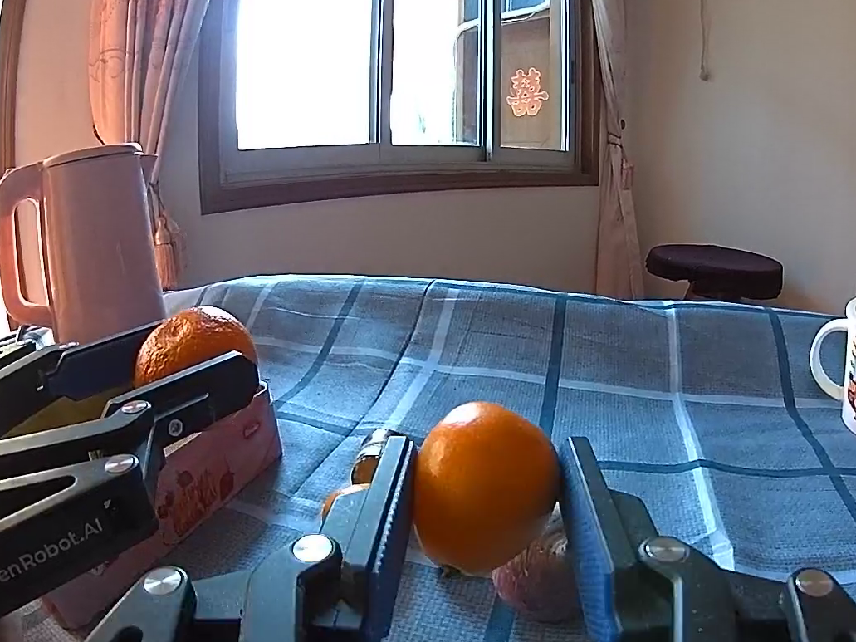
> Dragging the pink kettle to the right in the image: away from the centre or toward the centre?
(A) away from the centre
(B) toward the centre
(B)
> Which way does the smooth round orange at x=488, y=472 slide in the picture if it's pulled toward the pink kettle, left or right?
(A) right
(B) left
(B)
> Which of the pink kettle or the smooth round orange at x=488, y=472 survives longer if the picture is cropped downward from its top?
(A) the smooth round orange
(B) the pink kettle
(A)
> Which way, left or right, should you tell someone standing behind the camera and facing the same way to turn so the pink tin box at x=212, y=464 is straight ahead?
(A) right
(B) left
(B)
